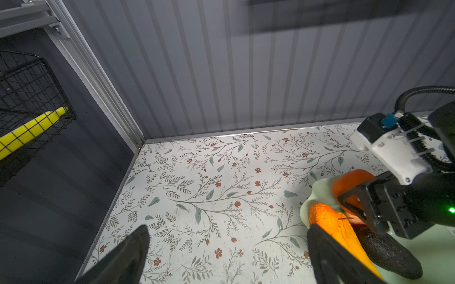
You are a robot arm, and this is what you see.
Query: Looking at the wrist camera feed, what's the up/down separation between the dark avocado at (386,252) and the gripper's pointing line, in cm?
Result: 17.9 centimetres down
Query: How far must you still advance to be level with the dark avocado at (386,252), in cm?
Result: 9.1 centimetres
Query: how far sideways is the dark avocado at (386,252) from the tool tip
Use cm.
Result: 25.9 centimetres right
